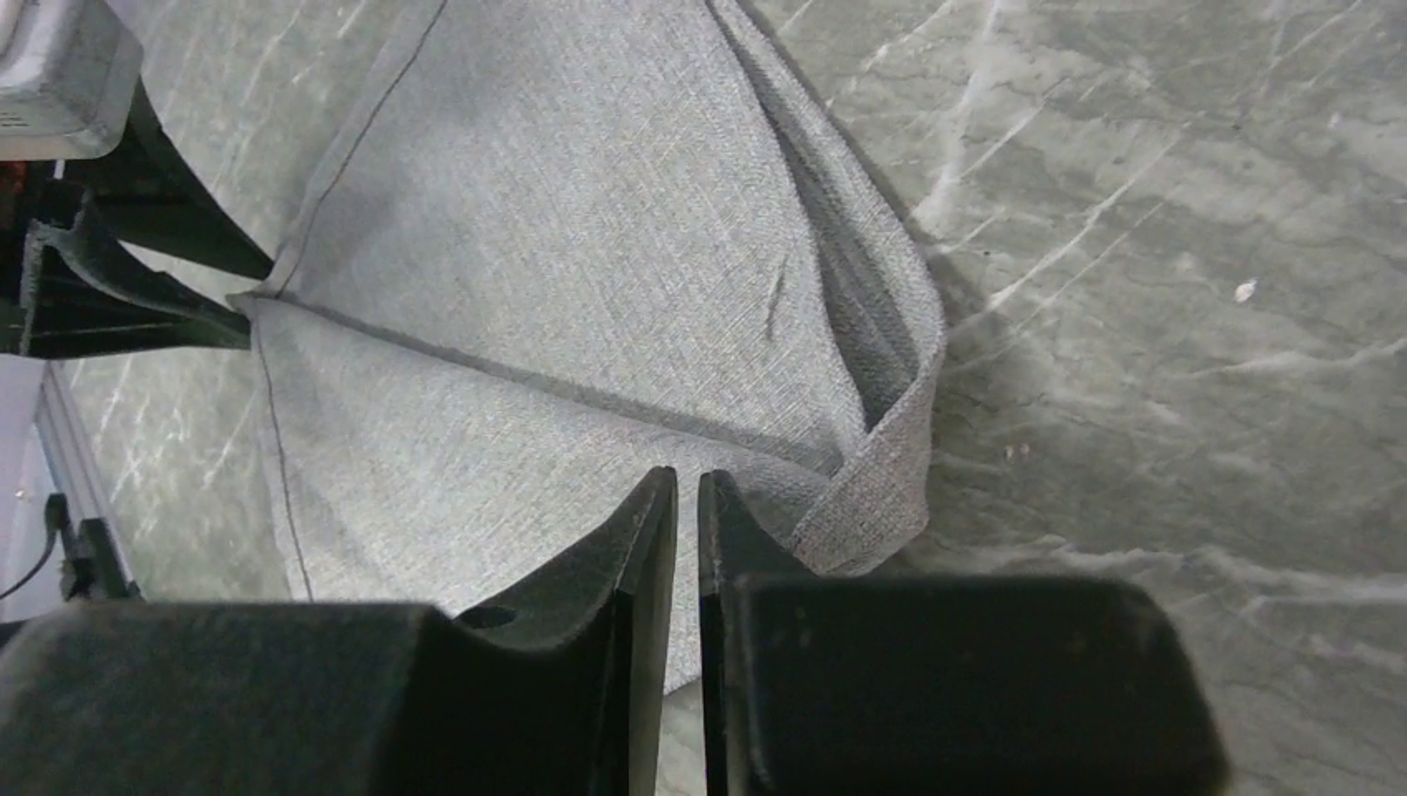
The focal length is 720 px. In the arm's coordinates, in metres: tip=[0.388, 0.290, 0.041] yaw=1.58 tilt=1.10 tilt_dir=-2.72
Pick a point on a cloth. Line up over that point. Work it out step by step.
Cloth: pixel (598, 289)
Spot straight below the gripper: (755, 482)
Offset right in the picture ≈ -0.054 m
Offset up in the picture ≈ 0.053 m
Picture right, in the arm's axes = (cos(yaw), sin(yaw)) = (cos(1.58), sin(1.58)) = (-0.009, 1.000)
Picture up, in the arm's axes = (-sin(yaw), cos(yaw)) = (-1.000, -0.009)
Move = offset right * picture right + offset up * picture up = -0.054 * (-0.009, 1.000) + 0.053 * (-1.000, -0.009) = (-0.053, -0.054) m
Target = tip + move = (0.388, 0.290) + (-0.053, -0.054) = (0.335, 0.236) m
Length of the move = sqrt((-0.053)^2 + (-0.054)^2) = 0.076 m
Lined up to begin with (within 0.02 m)? 0.076 >= 0.02, so no
